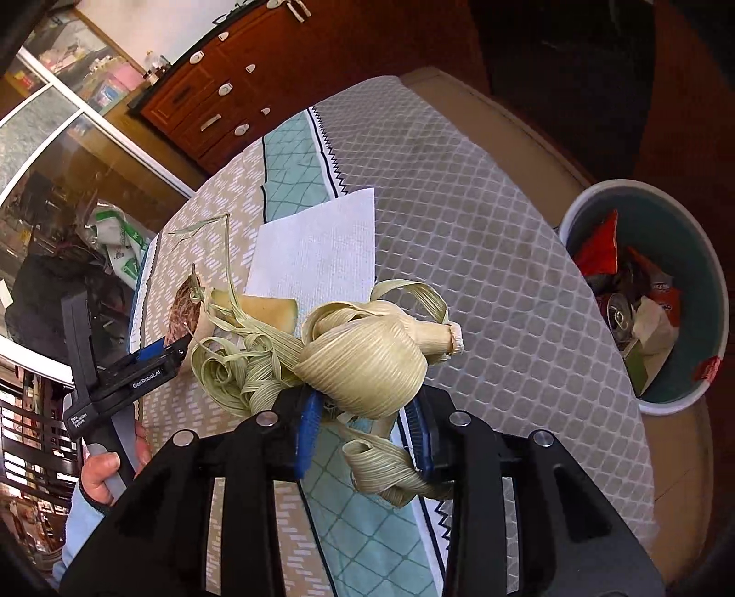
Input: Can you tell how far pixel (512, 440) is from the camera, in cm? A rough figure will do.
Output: It's 7 centimetres away.
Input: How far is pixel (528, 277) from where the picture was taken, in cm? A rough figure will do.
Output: Roughly 15 centimetres from the viewpoint.
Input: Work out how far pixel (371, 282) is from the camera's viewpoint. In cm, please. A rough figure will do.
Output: Roughly 20 centimetres from the viewpoint.
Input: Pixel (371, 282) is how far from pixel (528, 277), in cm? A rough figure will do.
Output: It's about 11 centimetres.
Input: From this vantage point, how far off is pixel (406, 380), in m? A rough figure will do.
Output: I'd estimate 0.09 metres.
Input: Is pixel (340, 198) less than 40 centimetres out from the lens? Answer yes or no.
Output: Yes.
